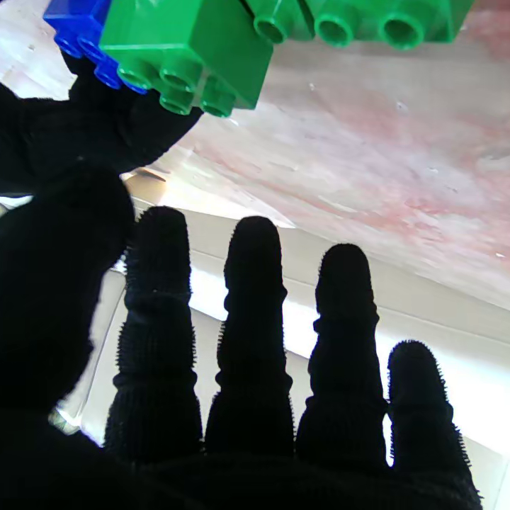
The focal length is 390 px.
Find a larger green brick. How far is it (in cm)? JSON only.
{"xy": [190, 52], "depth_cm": 8.4}
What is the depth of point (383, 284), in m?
0.407
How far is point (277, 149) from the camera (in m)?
0.256
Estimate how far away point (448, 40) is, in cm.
7.9
